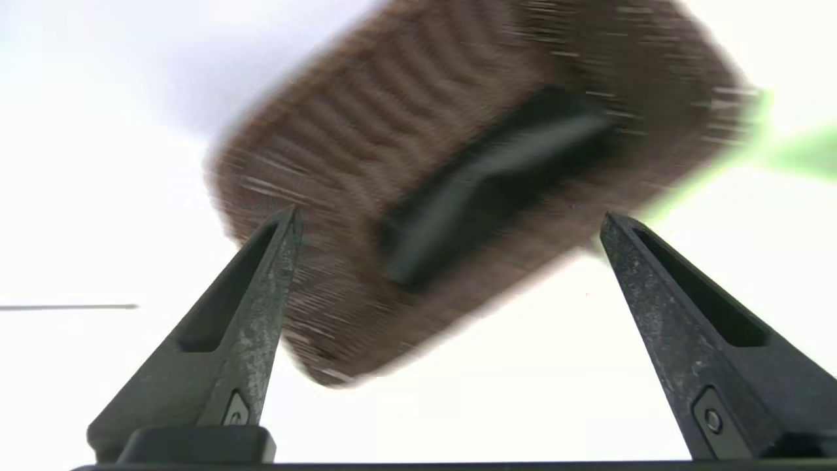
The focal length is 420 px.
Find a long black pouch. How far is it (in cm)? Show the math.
Position in the image: (490, 183)
Edges: (463, 147), (515, 219)
Span in the image = sqrt((515 - 463)^2 + (219 - 147)^2) = 89 px
Physical span ≈ 6.8 cm
Distance = focal length * physical span / span in the image = 420 * 6.8 / 89 = 32.1 cm
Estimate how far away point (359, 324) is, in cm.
30.1
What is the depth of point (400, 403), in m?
0.343
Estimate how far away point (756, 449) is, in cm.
6.6
